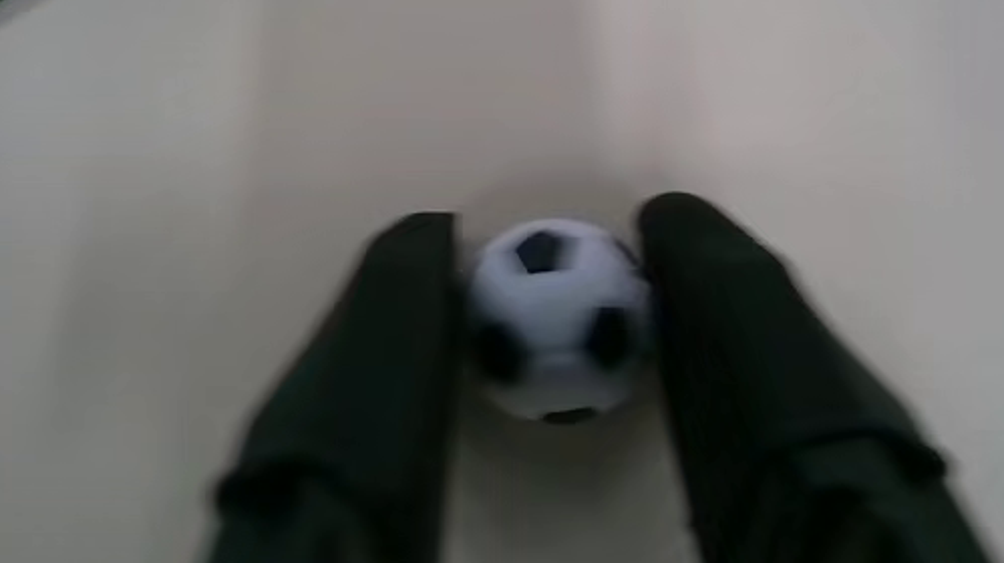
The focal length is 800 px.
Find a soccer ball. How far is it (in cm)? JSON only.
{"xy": [560, 316], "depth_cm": 8.0}
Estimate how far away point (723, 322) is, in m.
0.069
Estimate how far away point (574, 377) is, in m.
0.079
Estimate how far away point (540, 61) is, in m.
0.114
